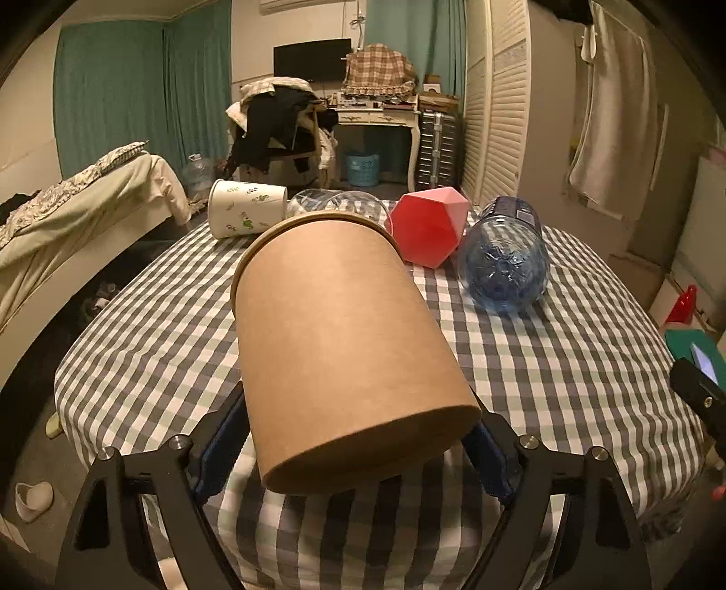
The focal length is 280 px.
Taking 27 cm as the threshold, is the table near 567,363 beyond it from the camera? nope
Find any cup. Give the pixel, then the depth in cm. 345,354, 7 cm
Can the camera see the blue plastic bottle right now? yep
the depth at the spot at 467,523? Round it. 8 cm
